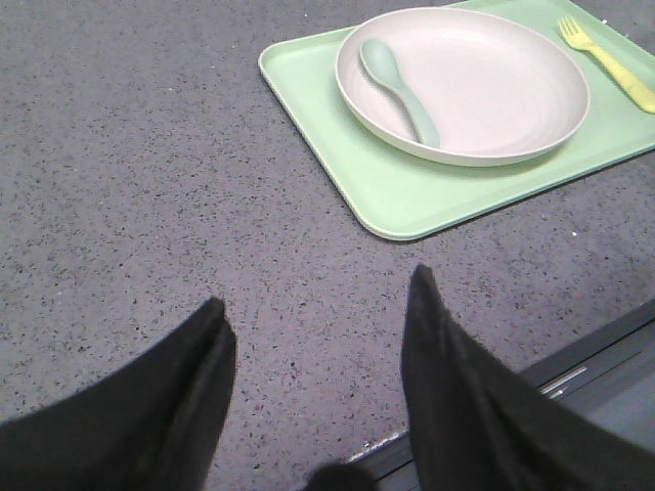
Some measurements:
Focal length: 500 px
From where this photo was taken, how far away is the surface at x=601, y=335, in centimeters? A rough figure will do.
32cm

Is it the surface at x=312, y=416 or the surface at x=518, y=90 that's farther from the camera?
the surface at x=518, y=90

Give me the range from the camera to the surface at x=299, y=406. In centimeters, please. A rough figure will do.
29cm

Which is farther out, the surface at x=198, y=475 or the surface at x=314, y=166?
the surface at x=314, y=166

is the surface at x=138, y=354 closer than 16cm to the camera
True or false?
false

